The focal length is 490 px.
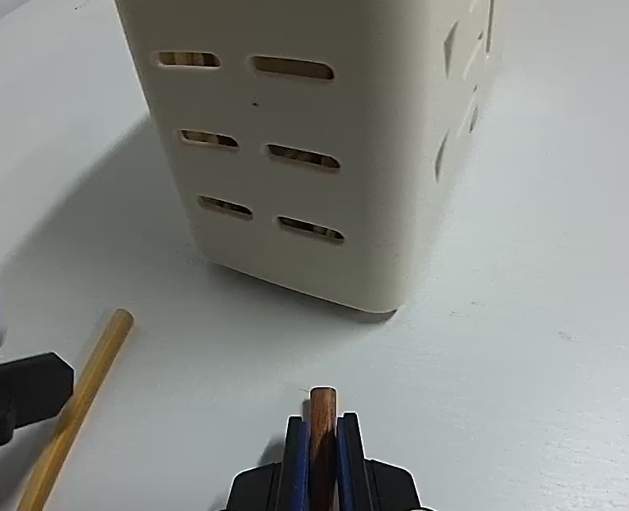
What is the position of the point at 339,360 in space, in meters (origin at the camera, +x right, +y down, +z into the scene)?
(0.007, 0.030, 0.136)

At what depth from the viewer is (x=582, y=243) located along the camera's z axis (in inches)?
6.29

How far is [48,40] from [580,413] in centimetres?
48.5

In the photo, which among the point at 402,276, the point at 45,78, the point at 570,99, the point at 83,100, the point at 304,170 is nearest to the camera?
the point at 304,170

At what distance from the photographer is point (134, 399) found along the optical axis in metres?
0.13

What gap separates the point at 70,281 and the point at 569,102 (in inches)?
9.97

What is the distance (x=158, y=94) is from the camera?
10.5 cm

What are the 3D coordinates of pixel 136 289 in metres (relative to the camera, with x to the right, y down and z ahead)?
(-0.061, 0.011, 0.159)

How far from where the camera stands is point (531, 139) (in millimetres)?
205

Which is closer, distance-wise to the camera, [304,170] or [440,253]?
[304,170]

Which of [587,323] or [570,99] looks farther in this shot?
[570,99]

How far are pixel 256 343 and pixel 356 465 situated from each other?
0.192 feet

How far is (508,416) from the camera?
0.12 metres

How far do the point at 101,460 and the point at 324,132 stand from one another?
0.344ft

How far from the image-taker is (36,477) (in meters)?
0.11

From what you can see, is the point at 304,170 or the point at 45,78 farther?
the point at 45,78

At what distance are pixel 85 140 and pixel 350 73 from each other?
7.76 inches

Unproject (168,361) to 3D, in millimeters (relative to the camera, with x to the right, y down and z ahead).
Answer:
(-44, 31, 139)

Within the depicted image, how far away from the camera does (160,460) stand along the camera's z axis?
0.12 metres

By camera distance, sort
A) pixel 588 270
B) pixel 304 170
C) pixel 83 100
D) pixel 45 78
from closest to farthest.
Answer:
pixel 304 170 → pixel 588 270 → pixel 83 100 → pixel 45 78

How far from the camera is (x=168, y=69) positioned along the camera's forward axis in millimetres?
97

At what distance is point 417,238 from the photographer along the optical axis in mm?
123

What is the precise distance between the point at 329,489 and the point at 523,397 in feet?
0.20
